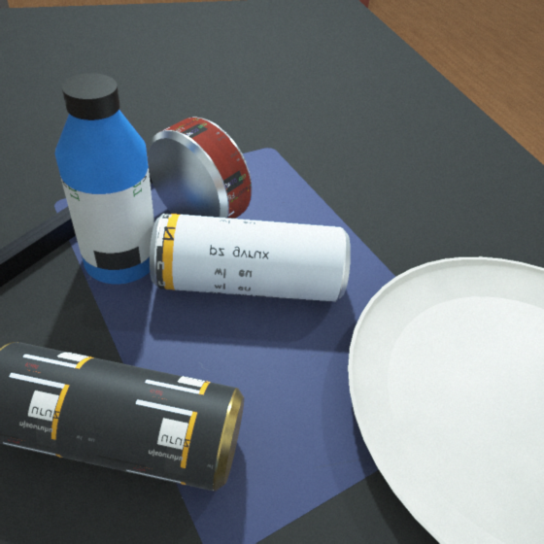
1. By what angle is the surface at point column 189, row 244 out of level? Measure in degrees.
31°
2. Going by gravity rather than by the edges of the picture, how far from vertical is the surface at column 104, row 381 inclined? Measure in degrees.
81°
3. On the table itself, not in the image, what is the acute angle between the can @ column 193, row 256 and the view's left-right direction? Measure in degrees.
1°
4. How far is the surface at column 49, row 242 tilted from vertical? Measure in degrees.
0°
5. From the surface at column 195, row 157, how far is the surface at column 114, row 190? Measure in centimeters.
6.9 cm
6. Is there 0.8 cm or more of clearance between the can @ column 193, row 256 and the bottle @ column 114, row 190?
no
